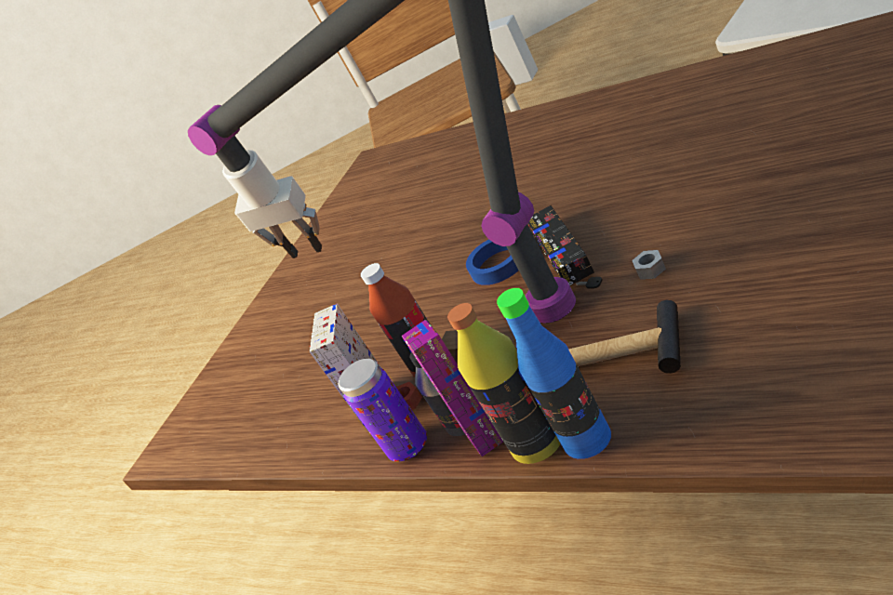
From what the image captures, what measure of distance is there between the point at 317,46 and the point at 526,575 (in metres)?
1.11

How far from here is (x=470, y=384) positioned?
39.97 inches

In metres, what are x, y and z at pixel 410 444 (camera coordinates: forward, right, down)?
(1.165, -0.047, 0.194)

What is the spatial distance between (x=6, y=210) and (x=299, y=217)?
3.25 meters

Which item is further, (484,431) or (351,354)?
(351,354)

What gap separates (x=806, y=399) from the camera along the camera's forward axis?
958 millimetres

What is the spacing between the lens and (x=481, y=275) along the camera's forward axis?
1413mm

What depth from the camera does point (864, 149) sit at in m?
1.25

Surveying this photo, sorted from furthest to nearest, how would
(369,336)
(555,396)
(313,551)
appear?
(313,551), (369,336), (555,396)

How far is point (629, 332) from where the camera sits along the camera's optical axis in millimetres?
1175

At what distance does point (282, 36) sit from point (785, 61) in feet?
9.11

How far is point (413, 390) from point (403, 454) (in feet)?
0.39

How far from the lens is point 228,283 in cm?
345.0

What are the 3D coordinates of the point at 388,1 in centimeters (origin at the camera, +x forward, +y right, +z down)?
(100.4, -6.6, -33.6)

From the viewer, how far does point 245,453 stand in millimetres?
1370

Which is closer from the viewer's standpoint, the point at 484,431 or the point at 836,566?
the point at 484,431

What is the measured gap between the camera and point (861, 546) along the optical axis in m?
1.46

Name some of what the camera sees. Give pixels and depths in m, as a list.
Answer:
- bottle [501,387]: 1.002 m
- nut [648,264]: 1.234 m
